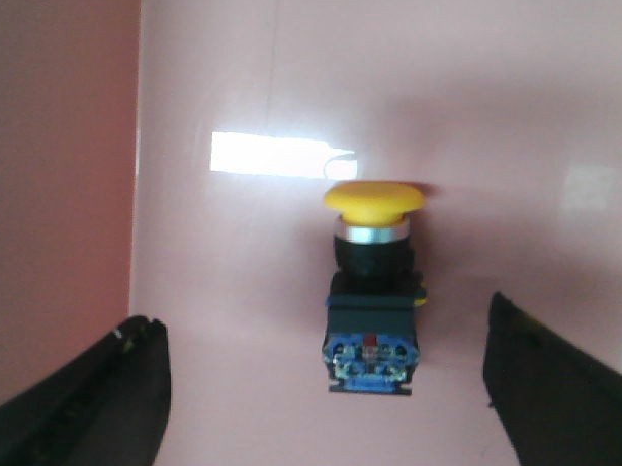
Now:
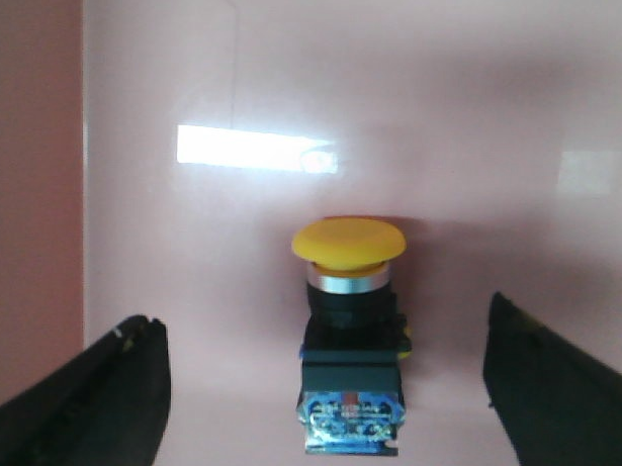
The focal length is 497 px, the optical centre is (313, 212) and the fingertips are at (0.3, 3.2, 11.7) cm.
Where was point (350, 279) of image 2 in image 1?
[373, 229]
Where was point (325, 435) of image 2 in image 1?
[346, 374]
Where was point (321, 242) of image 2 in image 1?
[347, 196]
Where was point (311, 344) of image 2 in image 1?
[336, 291]
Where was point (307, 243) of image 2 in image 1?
[335, 198]
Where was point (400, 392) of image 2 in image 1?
[414, 336]
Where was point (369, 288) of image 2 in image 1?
[390, 239]
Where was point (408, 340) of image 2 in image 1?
[423, 289]
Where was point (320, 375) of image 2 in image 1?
[343, 318]
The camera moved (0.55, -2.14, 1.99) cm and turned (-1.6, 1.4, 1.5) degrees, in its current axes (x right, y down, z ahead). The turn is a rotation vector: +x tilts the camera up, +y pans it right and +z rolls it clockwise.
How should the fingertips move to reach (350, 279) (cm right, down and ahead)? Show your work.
Same point in image 1: (373, 229)
Lens distortion: small
Corrected for the turn = (373, 229) rotated by (1.6, -1.4, -1.5) degrees = (361, 214)
Parallax in y = 214 − 279 = -65 px
Pixels from centre = 214 − 212 = 2 px
Depth = (focal length × move down − pixels from centre × move ahead) / parallax = (497 × (-2.14) − 2 × 1.99) / (-65) = (-1063.58 − 3.98) / (-65) = -1067.56 / (-65) = 16.4 cm
Right of the camera = (x − centre x) × depth / focal length = (350 − 313) × 16.4 / 497 = 1.2 cm
Down from the camera = (y − centre y) × depth / focal length = (279 − 212) × 16.4 / 497 = 2.2 cm
From the fingertips = (right, down, depth) − fingertips = (1.2, 2.2, 16.4) − (0.3, 3.2, 11.7) = (0.9, -1.0, 4.7) cm
If I closed now, would that point be between the fingertips? no
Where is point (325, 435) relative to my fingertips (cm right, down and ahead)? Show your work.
Same point in image 1: (346, 374)
Lens distortion: small
Corrected for the turn = (346, 374) rotated by (1.6, -1.4, -1.5) degrees = (338, 358)
Parallax in y = 358 − 435 = -77 px
Pixels from centre = 358 − 212 = 146 px
Depth = (focal length × move down − pixels from centre × move ahead) / parallax = (497 × (-2.14) − 146 × 1.99) / (-77) = (-1063.58 − 290.54) / (-77) = -1354.12 / (-77) = 17.6 cm
Right of the camera = (x − centre x) × depth / focal length = (325 − 313) × 17.6 / 497 = 0.4 cm
Down from the camera = (y − centre y) × depth / focal length = (435 − 212) × 17.6 / 497 = 7.9 cm
From the fingertips = (right, down, depth) − fingertips = (0.4, 7.9, 17.6) − (0.3, 3.2, 11.7) = (0.1, 4.7, 5.9) cm
If I closed now, would that point be between the fingertips? no
